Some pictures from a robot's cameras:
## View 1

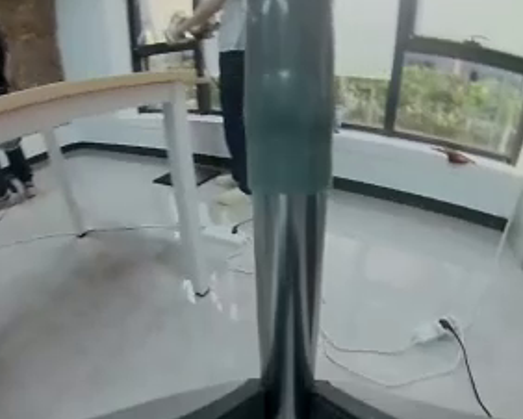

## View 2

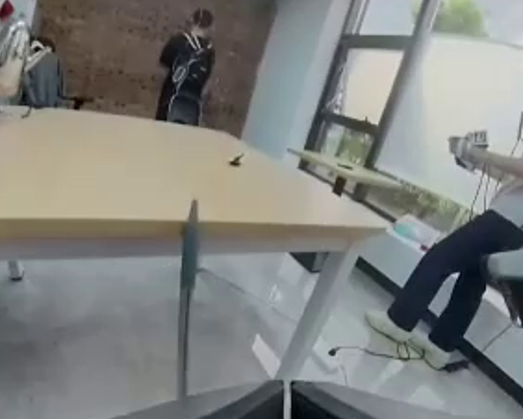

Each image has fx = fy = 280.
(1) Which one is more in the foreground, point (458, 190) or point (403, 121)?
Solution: point (458, 190)
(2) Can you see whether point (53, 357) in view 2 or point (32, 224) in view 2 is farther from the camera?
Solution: point (53, 357) in view 2
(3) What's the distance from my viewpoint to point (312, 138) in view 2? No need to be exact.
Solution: 304 cm
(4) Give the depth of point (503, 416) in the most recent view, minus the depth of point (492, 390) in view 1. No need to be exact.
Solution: 32 cm
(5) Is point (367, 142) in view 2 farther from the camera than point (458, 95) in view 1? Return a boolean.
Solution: true
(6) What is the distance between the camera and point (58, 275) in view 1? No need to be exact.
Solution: 108 cm
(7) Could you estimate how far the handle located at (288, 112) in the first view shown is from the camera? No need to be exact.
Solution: 7 cm
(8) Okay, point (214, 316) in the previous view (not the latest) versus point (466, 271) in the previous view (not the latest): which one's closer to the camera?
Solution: point (214, 316) in the previous view (not the latest)
